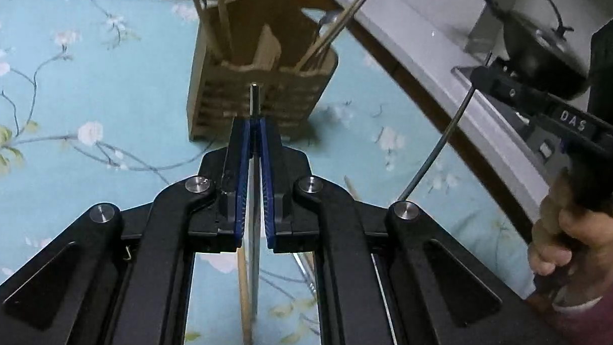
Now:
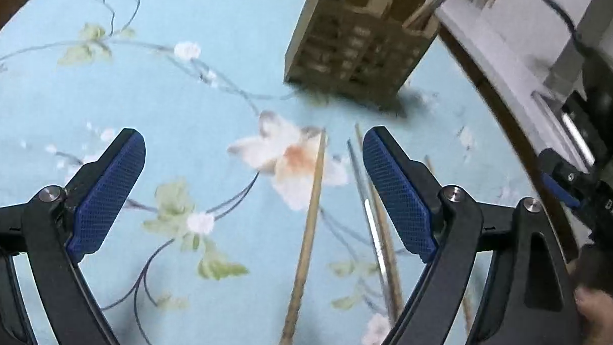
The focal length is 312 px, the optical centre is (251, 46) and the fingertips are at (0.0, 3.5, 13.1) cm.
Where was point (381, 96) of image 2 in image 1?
[289, 130]
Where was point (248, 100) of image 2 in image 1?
[158, 174]
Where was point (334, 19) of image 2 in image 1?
[222, 83]
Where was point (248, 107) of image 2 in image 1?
[160, 180]
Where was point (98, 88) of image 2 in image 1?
[23, 199]
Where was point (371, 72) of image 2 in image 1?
[273, 115]
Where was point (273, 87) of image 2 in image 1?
[180, 152]
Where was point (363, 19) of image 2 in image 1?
[252, 76]
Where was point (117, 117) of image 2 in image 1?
[47, 224]
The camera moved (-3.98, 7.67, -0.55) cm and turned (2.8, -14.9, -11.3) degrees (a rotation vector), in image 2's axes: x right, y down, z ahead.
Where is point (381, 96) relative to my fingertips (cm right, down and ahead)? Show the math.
In image 1: (289, 130)
Lens distortion: small
Without the rotation = (289, 130) rotated by (-2.8, 14.9, 11.3) degrees = (356, 167)
Parallax in y = 167 - 96 = 71 px
Pixels from centre = 167 - 46 = 121 px
Depth = (focal length × move down - pixels from centre × move ahead) / parallax = (312 × 7.67 - 121 × (-0.55)) / 71 = (2393.04 - (-66.55)) / 71 = 2459.59 / 71 = 34.6 cm
Right of the camera ≈ 15.6 cm
Down from the camera ≈ 6.0 cm
From the fingertips = (right, down, depth) - fingertips = (15.6, 6.0, 34.6) - (0.0, 3.5, 13.1) = (15.6, 2.5, 21.5) cm
Between the fingers? no
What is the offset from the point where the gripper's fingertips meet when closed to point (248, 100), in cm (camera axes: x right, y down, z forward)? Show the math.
In image 1: (158, 174)
Lens distortion: too large to triangulate
Depth by eye ≈ 30.3 cm
Right of the camera ≈ -0.3 cm
Down from the camera ≈ 5.4 cm
From the fingertips = (right, down, depth) - fingertips = (-0.3, 5.4, 30.3) - (0.0, 3.5, 13.1) = (-0.3, 1.9, 17.2) cm
Between the fingers? no
